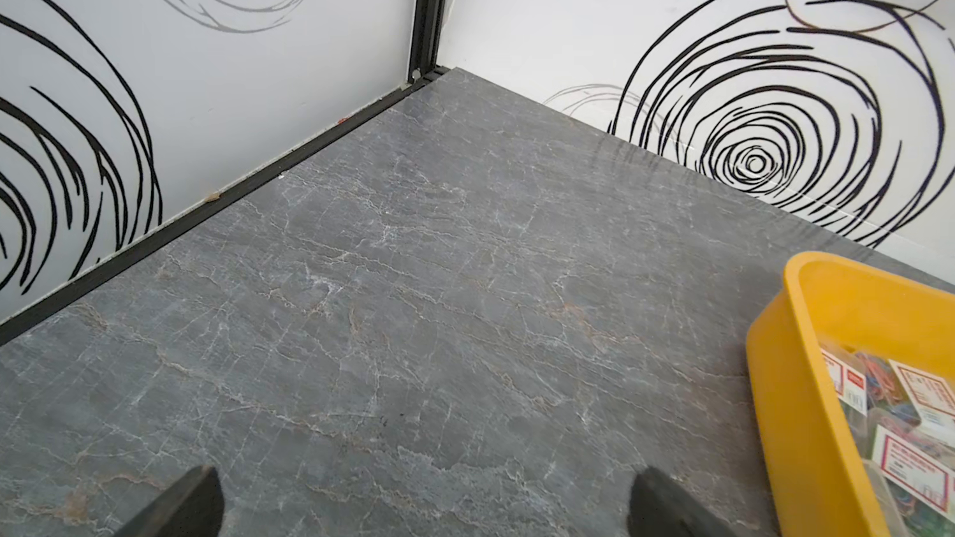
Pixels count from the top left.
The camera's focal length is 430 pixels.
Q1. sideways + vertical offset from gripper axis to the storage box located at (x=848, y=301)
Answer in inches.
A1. 11.7 inches to the right and 3.3 inches down

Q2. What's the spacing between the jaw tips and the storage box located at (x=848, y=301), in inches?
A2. 14.2 inches

